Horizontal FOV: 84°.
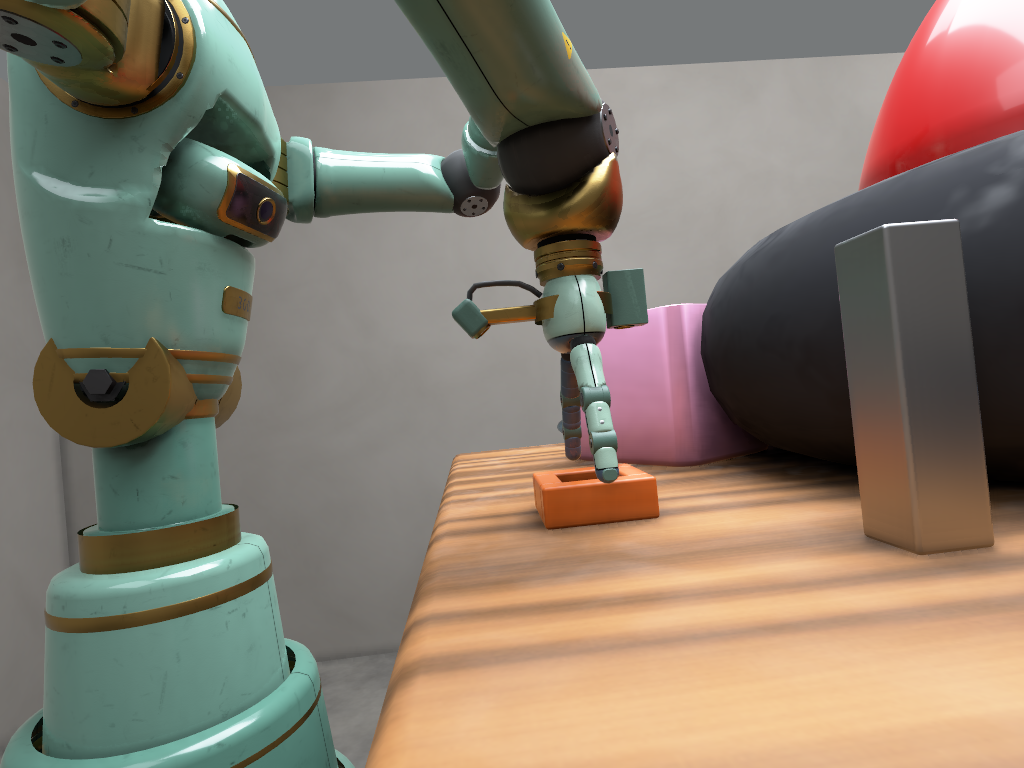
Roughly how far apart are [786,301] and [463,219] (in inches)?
71.48

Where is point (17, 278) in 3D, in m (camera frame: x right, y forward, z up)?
(-1.557, 1.804, 0.332)

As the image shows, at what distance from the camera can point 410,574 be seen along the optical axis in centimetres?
199.3

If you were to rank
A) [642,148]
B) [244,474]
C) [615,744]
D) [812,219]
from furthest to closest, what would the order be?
[642,148]
[244,474]
[812,219]
[615,744]

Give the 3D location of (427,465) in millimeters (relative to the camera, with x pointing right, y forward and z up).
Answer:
(-296, 2007, -285)

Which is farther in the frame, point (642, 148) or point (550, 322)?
point (642, 148)

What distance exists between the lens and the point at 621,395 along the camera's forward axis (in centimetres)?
50.1

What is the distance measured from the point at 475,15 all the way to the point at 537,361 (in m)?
1.818

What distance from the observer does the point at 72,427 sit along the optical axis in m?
0.435

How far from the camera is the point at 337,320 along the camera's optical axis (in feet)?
6.550

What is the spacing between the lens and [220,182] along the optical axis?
1.493 ft

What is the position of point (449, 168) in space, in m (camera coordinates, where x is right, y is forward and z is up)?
(-0.080, 0.733, 0.276)

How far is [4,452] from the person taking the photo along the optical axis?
5.552ft

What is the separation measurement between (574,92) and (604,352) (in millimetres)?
271

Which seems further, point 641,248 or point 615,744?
point 641,248

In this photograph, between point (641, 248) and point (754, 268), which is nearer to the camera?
point (754, 268)

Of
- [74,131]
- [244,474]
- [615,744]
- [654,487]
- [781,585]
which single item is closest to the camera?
[615,744]

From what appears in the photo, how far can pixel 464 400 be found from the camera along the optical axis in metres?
2.021

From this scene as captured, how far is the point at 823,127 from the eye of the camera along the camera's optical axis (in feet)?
7.029

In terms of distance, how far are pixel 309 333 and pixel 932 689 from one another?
6.697ft

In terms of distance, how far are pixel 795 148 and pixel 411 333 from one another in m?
1.577

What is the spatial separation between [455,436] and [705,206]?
1.238 m

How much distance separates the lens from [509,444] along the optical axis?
2029 mm
